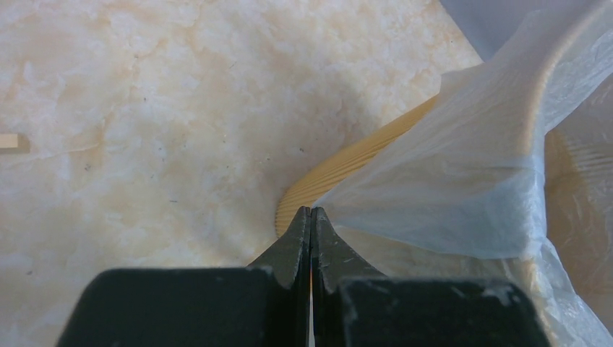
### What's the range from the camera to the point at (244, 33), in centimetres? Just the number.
38.0

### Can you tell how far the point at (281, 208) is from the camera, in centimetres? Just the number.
35.5

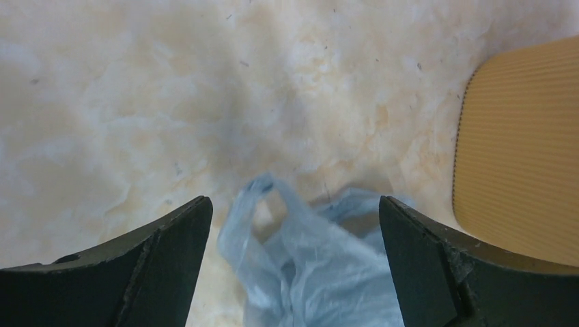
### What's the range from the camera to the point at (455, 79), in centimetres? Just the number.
27.9

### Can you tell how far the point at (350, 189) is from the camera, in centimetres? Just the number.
26.4

